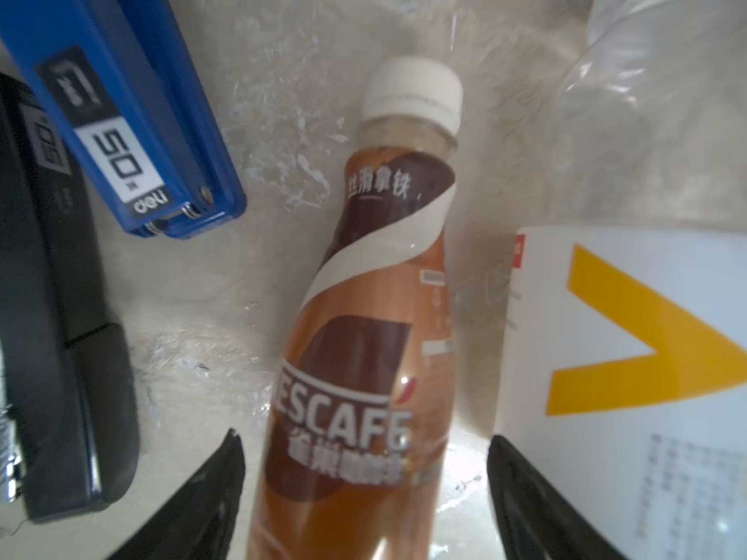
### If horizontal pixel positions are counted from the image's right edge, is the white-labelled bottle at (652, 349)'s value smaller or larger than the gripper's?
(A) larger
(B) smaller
B

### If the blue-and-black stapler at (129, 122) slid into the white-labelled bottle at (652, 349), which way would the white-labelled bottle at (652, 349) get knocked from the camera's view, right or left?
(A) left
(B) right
B

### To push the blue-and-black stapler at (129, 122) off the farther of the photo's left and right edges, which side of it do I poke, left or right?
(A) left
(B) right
A

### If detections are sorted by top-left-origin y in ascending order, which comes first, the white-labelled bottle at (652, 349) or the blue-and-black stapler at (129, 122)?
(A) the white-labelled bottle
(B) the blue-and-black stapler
B

